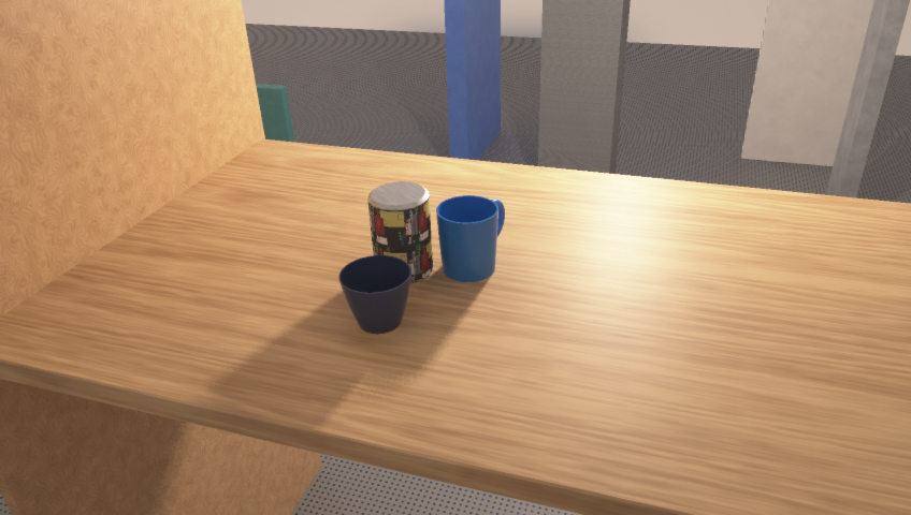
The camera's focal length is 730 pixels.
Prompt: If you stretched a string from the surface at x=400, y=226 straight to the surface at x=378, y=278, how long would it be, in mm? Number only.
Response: 66

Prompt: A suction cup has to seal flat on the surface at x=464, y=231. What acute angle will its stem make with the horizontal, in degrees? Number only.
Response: 2

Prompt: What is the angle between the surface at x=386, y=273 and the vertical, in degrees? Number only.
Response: 12

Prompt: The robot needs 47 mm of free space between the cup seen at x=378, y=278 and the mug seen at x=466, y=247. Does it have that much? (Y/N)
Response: Y.

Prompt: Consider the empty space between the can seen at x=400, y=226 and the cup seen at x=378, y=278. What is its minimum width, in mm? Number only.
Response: 35

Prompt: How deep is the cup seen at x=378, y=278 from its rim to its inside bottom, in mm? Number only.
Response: 62

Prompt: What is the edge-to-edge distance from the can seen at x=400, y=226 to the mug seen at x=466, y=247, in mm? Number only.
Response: 8

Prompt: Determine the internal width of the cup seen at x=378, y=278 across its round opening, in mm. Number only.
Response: 77

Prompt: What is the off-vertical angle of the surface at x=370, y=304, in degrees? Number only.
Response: 11

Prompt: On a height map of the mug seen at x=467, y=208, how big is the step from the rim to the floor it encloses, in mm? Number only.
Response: 82

